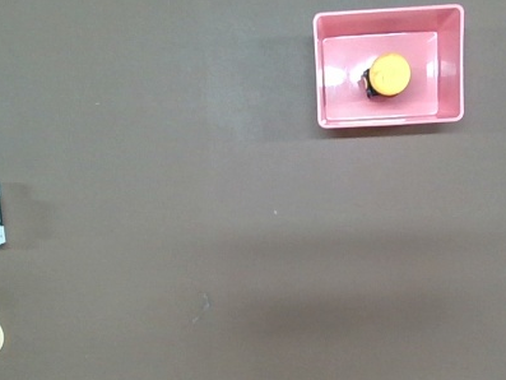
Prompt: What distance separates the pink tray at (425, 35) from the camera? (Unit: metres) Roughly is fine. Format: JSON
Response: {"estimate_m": 0.53}

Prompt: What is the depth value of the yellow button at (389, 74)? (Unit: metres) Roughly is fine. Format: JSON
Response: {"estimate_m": 0.47}

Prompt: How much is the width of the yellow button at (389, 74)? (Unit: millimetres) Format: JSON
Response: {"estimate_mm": 39}

